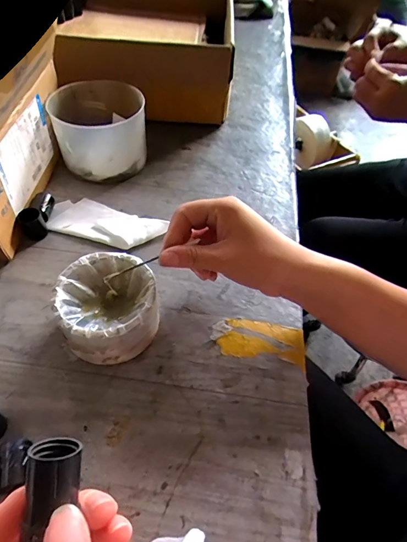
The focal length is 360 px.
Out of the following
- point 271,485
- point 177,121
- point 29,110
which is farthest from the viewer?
point 177,121

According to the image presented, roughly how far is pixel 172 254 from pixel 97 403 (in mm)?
133

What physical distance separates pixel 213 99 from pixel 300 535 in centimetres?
50.7

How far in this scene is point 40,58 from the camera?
38.9cm

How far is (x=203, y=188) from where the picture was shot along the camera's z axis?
463 mm

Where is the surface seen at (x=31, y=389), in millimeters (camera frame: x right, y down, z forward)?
(-139, 96, 293)

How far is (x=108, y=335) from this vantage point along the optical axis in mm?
275

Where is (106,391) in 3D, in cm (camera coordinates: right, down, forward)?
(-7.9, 9.8, 29.5)

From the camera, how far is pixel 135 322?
0.282 meters

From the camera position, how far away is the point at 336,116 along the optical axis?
77.63 inches

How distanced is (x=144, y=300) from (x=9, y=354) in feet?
0.417

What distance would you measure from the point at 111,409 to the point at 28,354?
3.51 inches

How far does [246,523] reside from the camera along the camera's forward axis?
0.245m

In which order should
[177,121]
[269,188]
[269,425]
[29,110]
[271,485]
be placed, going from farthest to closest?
[177,121]
[269,188]
[29,110]
[269,425]
[271,485]

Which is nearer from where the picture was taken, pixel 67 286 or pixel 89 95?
pixel 67 286

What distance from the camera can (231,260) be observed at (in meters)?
0.284

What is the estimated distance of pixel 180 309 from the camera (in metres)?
0.349

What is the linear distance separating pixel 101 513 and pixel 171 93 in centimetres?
50.3

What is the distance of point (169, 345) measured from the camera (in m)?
0.325

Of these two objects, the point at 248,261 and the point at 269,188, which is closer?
the point at 248,261

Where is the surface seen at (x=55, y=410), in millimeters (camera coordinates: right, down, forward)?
(-116, 109, 284)

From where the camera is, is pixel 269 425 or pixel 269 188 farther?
pixel 269 188

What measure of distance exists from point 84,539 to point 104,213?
337 millimetres
